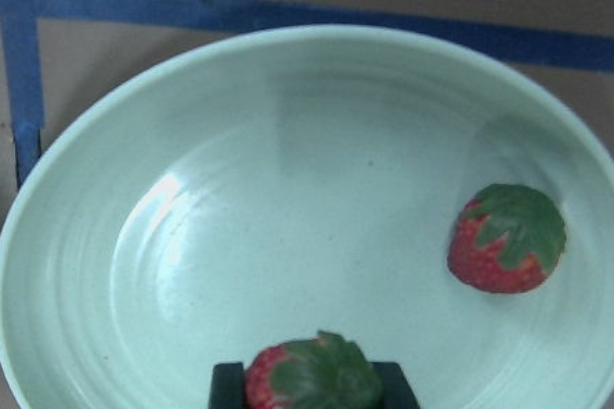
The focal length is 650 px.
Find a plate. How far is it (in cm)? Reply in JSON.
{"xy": [266, 191], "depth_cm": 19.4}
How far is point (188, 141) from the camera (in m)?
0.180
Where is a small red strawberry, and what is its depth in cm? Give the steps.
Pixel: (508, 243)
Edges: (491, 291), (526, 186)
Apparent size = sqrt((526 - 491)^2 + (291 - 186)^2) = 111 px
Real size ≈ 3.1 cm
Distance from the camera = focal length * real size / apparent size = 650 * 3.1 / 111 = 18.2 cm
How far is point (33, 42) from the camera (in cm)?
17.7
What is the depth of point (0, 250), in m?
0.179
